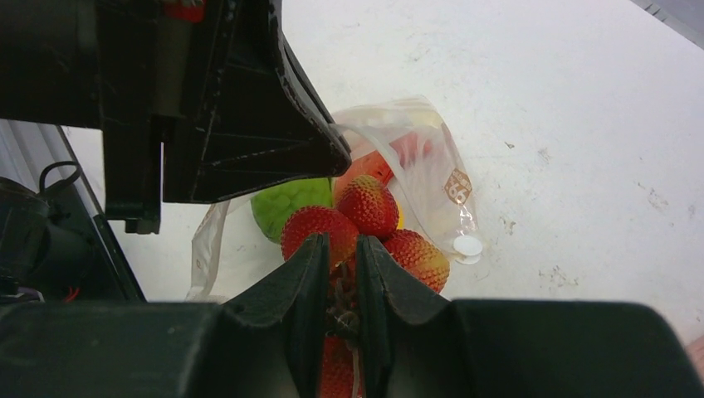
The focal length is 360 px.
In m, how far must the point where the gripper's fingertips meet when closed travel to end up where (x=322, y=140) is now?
0.04

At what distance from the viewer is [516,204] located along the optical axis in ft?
1.26

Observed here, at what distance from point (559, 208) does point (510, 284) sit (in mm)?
101

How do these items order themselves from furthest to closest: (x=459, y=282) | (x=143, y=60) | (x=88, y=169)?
1. (x=88, y=169)
2. (x=459, y=282)
3. (x=143, y=60)

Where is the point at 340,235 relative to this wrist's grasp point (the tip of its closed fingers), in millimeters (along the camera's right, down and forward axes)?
(-1, -1, 15)

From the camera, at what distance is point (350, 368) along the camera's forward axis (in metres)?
0.12

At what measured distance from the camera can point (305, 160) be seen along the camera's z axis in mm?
160

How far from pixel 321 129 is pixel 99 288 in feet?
1.18

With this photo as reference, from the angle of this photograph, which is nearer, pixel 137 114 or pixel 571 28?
pixel 137 114

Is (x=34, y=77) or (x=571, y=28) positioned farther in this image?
(x=571, y=28)

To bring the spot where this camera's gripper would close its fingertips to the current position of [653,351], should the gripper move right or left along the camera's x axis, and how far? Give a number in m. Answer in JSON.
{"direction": "right", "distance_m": 0.029}

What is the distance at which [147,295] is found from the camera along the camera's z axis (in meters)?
0.37

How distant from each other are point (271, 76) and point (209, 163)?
44 millimetres

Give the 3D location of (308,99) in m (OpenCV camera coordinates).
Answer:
(-0.016, -0.040, 0.145)

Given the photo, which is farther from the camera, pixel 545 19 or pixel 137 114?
pixel 545 19

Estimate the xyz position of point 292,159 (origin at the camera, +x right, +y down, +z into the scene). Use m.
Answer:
(-0.024, -0.017, 0.156)

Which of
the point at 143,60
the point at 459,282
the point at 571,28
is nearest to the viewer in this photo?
the point at 143,60

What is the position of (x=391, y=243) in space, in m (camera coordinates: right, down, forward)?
(0.020, 0.021, 0.171)

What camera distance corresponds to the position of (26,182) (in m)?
0.43

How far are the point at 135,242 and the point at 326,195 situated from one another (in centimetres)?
23.6

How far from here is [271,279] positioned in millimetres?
95

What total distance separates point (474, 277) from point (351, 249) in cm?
24.2

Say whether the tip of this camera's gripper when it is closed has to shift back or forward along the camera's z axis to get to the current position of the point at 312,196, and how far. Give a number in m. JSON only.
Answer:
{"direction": "forward", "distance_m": 0.162}

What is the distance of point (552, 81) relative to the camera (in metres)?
0.44

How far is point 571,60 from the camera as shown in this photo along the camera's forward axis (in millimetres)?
447

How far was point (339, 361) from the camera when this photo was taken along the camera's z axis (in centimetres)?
12.3

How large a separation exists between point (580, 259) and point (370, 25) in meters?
0.38
